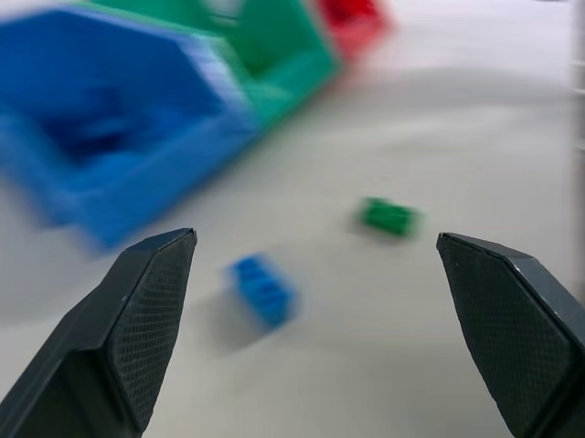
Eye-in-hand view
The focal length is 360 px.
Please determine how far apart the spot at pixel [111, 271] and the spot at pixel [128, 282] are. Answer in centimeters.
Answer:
0.7 cm
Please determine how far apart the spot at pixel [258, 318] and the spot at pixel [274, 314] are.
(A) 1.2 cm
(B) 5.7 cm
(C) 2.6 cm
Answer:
A
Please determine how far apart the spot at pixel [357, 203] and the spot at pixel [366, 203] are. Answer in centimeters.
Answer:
1.3 cm
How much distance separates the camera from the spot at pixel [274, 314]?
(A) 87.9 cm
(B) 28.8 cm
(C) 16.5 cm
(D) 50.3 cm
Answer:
C
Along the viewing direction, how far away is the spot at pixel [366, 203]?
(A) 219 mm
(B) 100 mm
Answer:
A
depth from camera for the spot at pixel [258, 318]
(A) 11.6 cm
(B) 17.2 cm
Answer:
B
